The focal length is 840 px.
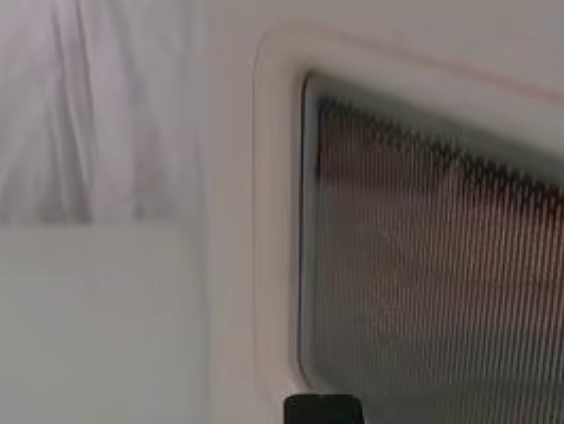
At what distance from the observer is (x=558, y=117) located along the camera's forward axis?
0.19 m

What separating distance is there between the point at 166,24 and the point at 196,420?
0.35 m

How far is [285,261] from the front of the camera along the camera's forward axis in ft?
1.14

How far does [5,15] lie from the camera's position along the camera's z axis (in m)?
0.65

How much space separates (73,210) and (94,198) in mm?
21

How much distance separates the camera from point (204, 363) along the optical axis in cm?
47.8

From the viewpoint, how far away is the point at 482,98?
21.2 centimetres

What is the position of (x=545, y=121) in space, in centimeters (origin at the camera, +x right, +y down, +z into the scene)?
(6.2, -2.1, 19.6)

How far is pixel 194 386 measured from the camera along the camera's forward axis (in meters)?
0.46

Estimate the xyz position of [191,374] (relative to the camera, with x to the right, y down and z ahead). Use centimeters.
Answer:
(-4.9, 8.7, 46.8)

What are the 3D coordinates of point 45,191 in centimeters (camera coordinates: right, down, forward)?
(-19.9, -1.8, 70.6)

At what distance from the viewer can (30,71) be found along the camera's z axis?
668mm

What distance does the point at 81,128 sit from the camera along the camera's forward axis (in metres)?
0.69

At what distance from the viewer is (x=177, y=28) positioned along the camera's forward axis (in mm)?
666

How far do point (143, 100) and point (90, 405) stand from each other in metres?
0.31

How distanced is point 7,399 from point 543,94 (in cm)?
35.1
